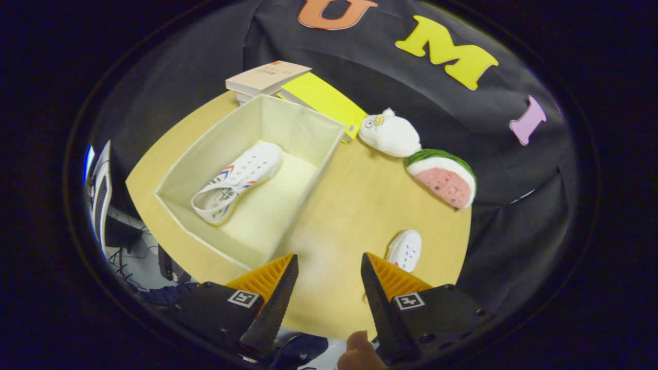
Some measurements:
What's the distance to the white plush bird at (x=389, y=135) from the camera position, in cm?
41.7
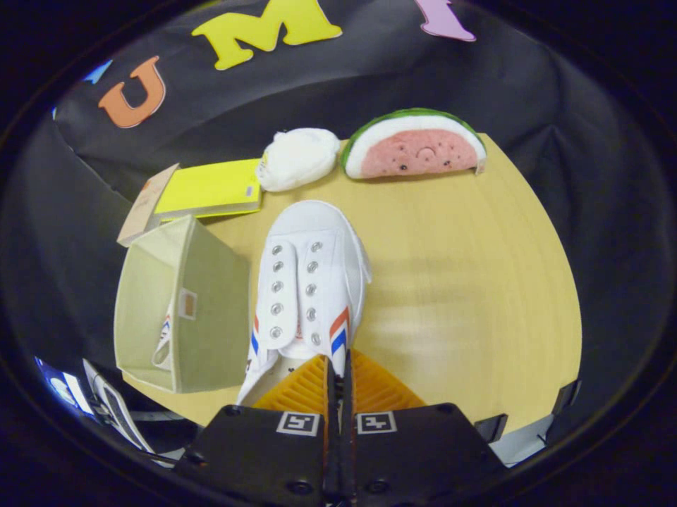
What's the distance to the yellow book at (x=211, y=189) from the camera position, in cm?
44.0
